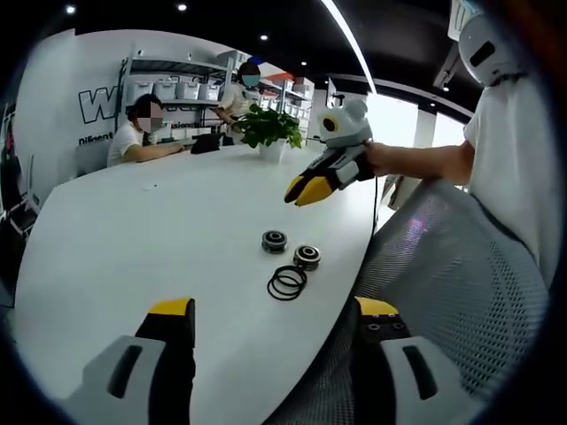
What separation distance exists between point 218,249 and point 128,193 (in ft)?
1.331

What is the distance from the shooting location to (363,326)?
0.069 m

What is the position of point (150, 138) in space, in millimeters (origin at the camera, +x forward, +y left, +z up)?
(1764, 1601, 958)

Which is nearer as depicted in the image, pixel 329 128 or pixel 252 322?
pixel 252 322

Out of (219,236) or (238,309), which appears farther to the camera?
(219,236)

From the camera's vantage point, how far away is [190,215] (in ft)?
1.214

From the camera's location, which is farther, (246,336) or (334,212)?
(334,212)

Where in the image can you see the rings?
[288, 282]

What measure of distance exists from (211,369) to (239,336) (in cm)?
5.1

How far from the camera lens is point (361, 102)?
0.747 feet

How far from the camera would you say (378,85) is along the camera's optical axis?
4021 millimetres

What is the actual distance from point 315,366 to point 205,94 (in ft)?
9.050

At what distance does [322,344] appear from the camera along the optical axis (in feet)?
0.543

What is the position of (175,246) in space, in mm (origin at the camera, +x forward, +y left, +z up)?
(275, 173, -51)

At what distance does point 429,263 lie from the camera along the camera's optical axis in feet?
0.531

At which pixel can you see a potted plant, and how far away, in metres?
(270, 128), 0.882 metres

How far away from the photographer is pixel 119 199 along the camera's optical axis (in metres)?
0.388

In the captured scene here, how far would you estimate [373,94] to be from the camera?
428.4 centimetres

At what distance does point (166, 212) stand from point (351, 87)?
630.7 centimetres
